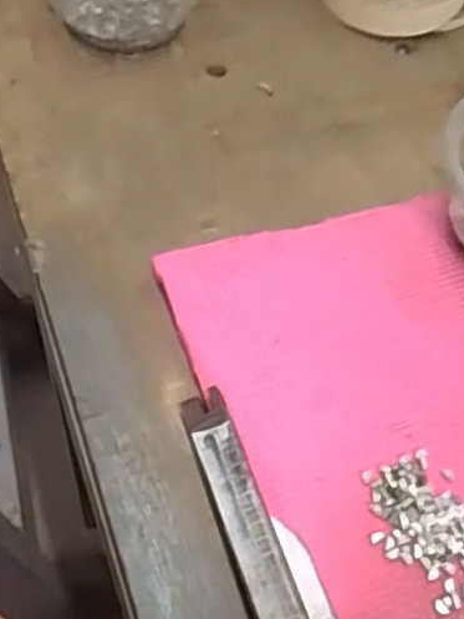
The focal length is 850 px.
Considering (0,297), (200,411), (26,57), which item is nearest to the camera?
(200,411)

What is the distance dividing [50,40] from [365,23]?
0.653 feet

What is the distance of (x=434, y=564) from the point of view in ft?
1.19

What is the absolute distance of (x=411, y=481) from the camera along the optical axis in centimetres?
38.0

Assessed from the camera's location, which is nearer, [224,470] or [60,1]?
[224,470]

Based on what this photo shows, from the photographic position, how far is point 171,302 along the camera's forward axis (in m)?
0.43

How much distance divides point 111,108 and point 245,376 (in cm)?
19.6

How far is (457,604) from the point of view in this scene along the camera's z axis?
354 mm

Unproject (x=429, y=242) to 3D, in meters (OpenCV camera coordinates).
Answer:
(0.108, -0.036, 0.460)

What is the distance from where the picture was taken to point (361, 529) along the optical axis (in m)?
0.37

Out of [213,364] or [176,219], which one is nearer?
[213,364]

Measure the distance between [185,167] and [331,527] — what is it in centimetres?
22.3

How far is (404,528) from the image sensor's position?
36.9 centimetres

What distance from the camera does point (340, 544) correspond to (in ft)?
1.20

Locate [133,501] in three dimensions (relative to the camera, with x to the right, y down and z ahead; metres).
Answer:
(-0.045, 0.087, 0.381)

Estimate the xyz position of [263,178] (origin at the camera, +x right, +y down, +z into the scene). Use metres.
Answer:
(0.018, -0.074, 0.489)

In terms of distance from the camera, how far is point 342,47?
0.56 m

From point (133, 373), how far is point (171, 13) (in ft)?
0.79

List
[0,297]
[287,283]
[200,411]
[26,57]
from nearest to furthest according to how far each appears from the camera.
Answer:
[200,411]
[287,283]
[26,57]
[0,297]

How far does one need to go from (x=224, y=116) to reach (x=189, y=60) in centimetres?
4.9

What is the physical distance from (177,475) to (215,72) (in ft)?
0.86

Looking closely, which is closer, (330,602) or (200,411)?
(330,602)

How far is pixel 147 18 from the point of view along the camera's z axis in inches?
20.81
